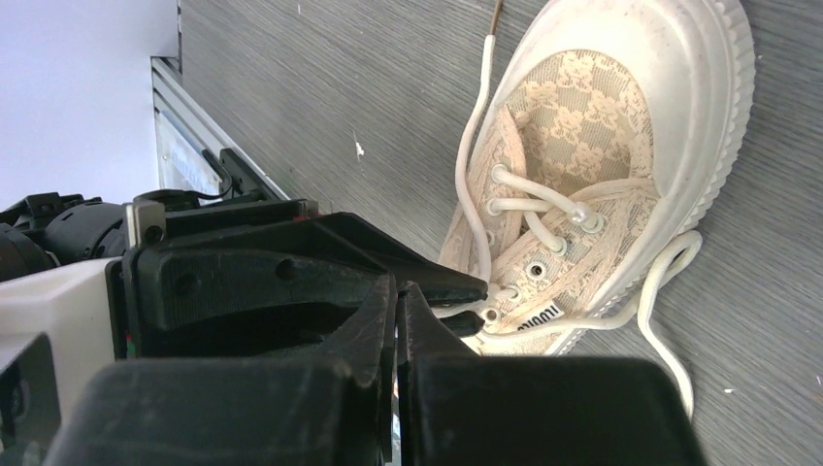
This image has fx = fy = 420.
**Question:** How far is the shoe at (592, 179) beyond where the jaws currently end, along the gripper axis?
A. 1.2 inches
B. 2.0 inches
C. 0.4 inches
D. 0.7 inches
**Answer:** B. 2.0 inches

**Question:** Is the shoe at (592, 179) rightward of where the gripper currently is?
A. No
B. Yes
**Answer:** B. Yes

